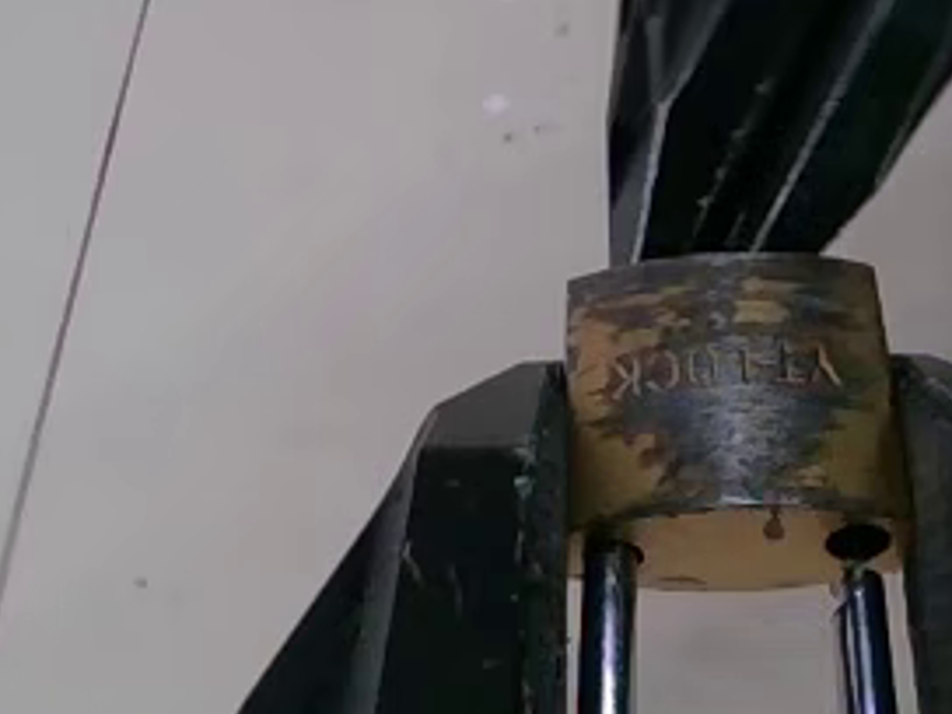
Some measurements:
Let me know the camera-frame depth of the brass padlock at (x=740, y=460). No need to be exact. approx. 4 in
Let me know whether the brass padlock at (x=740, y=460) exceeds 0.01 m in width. yes
